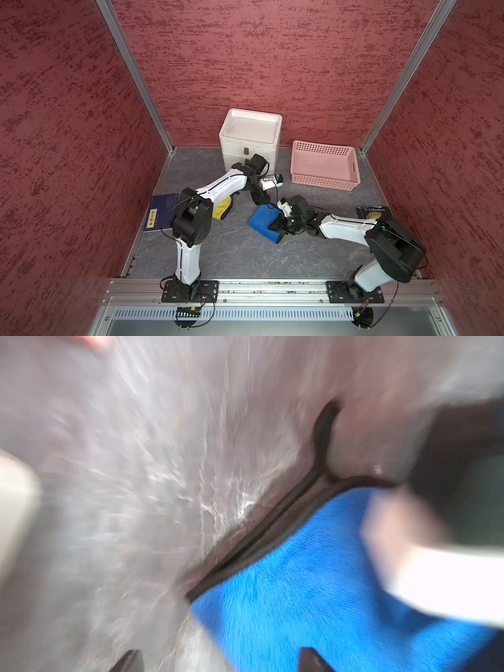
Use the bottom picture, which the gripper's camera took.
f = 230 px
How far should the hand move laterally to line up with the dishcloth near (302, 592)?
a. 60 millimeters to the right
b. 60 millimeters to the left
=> a
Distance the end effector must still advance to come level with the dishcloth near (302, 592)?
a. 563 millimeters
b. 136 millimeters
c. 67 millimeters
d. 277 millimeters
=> c
